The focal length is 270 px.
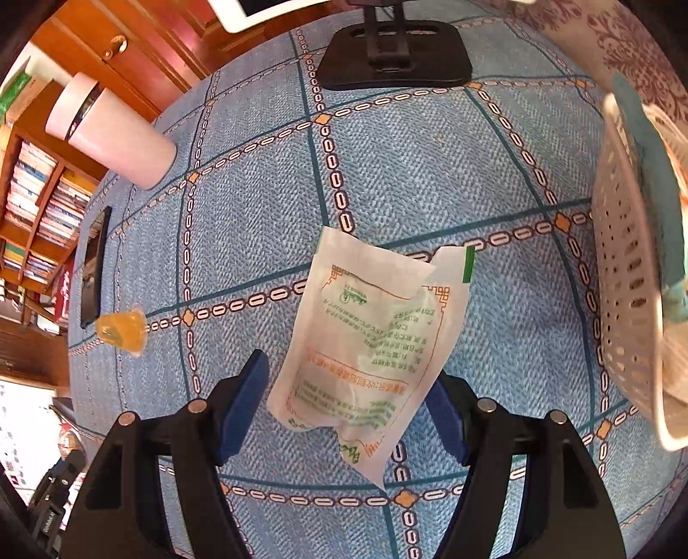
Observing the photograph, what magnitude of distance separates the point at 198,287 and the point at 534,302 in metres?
0.210

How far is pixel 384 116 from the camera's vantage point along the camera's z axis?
0.517 ft

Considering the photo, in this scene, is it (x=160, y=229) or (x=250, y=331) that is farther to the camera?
(x=160, y=229)

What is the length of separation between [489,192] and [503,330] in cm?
7.6

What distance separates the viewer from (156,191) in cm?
22.0

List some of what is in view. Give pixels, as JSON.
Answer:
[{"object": "black stand", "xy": [394, 54]}, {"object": "white pouch", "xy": [370, 344]}]

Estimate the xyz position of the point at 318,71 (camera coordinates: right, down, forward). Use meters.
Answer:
(-0.021, -0.194, 0.184)

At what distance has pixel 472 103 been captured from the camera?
14.1 centimetres

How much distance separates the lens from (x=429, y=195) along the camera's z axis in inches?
5.34

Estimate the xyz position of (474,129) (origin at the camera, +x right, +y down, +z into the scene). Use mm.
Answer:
(87, -102, 137)

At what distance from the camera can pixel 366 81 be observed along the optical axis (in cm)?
16.4

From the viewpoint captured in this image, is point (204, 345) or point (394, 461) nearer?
point (394, 461)

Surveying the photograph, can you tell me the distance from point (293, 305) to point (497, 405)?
112 mm

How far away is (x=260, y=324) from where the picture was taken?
0.487 ft

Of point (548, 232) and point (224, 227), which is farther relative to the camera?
point (224, 227)

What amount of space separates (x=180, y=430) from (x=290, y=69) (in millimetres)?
307

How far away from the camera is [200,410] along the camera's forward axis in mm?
70

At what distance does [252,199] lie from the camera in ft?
0.564
